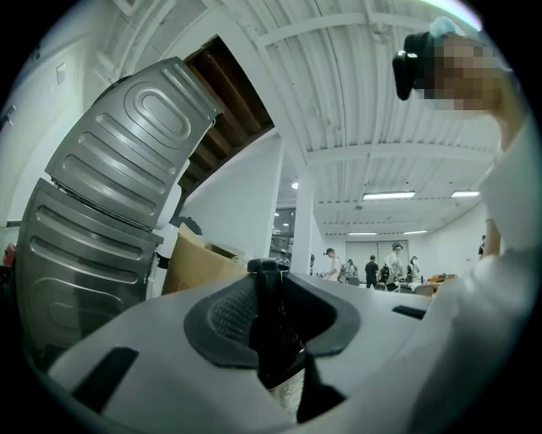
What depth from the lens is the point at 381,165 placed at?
1854 mm

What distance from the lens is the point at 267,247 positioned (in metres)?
1.098

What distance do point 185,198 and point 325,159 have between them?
244.9cm

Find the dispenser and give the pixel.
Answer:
(273, 335)

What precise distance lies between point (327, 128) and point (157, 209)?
6.769ft

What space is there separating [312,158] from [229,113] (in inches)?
55.59

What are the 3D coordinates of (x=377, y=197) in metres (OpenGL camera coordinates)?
(2.257, 0.307, -2.182)

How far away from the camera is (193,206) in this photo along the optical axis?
185.8cm

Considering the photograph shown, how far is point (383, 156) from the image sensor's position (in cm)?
143.8

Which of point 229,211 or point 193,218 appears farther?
point 193,218

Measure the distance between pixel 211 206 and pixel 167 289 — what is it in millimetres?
1210

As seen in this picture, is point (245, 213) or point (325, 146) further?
point (325, 146)

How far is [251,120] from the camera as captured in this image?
1397mm

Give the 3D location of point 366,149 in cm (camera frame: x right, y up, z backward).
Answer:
(148.9, 96.6, -155.6)

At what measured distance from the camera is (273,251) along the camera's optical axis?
1.452 m

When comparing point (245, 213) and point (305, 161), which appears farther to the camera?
point (305, 161)

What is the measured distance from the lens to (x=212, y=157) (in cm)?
161.2

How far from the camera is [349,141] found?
1628 millimetres
